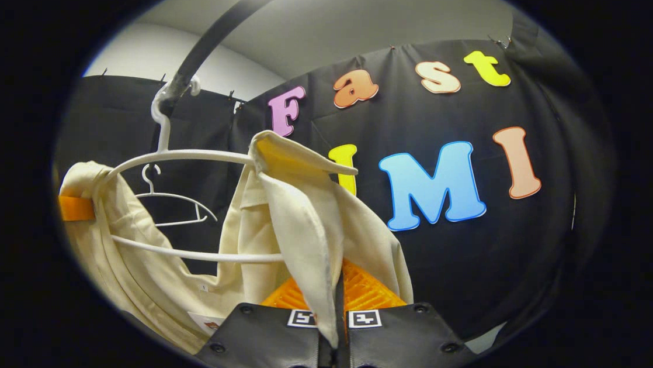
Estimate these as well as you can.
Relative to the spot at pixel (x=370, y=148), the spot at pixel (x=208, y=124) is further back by 30.9 cm.
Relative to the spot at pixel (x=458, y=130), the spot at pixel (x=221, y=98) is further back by 51.9 cm.
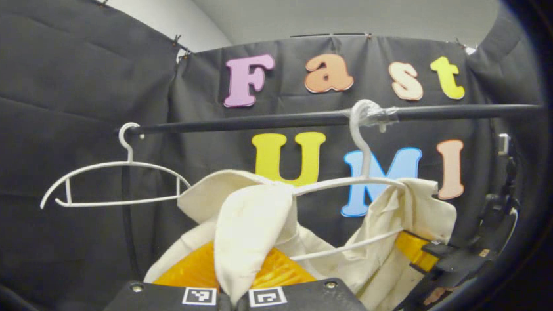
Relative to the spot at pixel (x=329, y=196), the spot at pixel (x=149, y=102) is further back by 17.9 cm.
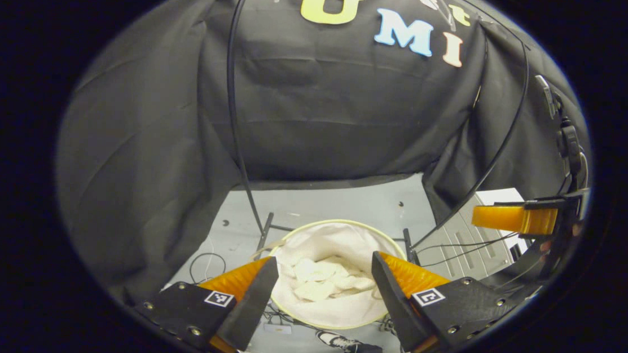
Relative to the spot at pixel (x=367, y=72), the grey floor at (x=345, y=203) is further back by 51.0 cm.
